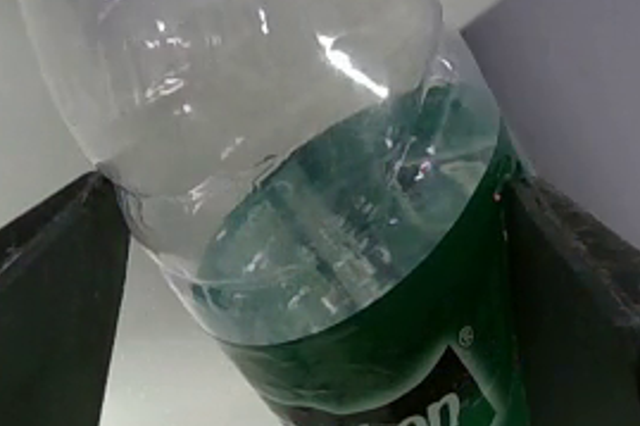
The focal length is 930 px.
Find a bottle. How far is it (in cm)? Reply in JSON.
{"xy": [246, 53], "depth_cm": 12.5}
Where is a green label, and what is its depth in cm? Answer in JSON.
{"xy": [400, 398], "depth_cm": 13.4}
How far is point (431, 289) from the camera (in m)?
0.13
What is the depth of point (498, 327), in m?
0.14
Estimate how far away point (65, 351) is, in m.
0.12
